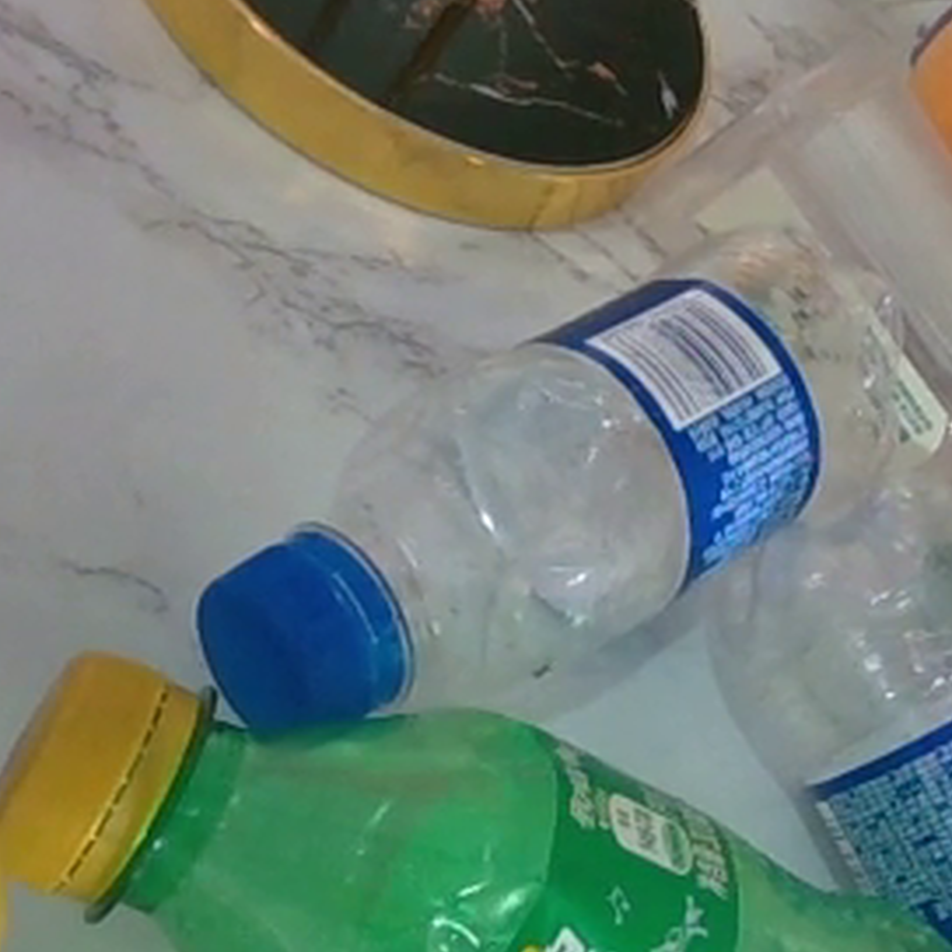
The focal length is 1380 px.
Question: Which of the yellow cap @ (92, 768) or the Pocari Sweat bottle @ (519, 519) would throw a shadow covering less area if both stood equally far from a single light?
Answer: the yellow cap

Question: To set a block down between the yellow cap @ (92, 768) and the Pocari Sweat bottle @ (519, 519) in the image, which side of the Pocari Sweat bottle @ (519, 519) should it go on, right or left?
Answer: left

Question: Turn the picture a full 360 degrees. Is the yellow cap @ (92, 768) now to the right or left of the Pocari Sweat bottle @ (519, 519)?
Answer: left

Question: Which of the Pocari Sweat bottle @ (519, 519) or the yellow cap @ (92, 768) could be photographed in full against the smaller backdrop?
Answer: the yellow cap

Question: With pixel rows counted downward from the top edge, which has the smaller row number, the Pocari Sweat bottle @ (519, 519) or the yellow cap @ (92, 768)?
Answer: the Pocari Sweat bottle

